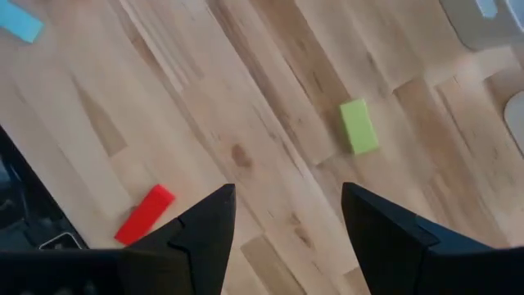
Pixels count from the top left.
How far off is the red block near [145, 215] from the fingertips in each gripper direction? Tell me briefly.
Roughly 0.165 meters left, 0.142 meters down and 0.189 meters forward.
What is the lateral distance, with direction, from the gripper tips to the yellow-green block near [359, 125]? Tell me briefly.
About 0.095 meters right.
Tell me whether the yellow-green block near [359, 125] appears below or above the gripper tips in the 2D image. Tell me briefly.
The yellow-green block near [359, 125] appears above the gripper tips in the 2D image.
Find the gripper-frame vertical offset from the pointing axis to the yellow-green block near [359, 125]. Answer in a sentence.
For the arm to point straight at the yellow-green block near [359, 125], its up/down shift in the gripper's own frame is 0.028 meters down.
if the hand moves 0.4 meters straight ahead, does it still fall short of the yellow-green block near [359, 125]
no
